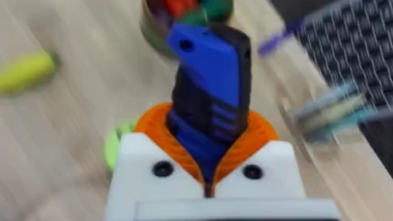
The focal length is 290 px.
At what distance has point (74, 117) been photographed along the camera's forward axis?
42.1 cm

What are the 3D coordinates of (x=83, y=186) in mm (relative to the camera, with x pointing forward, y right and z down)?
(408, -156, 105)

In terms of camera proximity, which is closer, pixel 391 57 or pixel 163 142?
pixel 163 142

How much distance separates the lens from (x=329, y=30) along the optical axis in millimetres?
1493

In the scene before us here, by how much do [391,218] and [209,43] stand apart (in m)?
0.609

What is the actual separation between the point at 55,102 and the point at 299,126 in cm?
39.1

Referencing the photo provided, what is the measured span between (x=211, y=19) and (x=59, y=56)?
23.5 centimetres

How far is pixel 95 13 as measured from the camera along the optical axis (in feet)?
1.532

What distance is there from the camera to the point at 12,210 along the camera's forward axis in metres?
0.378

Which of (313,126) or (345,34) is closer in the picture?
(313,126)

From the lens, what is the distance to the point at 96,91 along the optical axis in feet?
1.439

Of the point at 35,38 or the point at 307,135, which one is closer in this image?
the point at 35,38

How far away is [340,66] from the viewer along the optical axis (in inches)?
57.73

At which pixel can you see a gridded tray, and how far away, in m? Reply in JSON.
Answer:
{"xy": [375, 43], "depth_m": 1.337}

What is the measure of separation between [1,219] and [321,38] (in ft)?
5.151

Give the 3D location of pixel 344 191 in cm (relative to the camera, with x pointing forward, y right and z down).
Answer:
(54.2, 27.5, 15.1)

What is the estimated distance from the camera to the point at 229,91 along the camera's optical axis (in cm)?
15.4

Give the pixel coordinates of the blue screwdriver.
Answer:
(209, 86)

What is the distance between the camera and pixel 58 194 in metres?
0.397
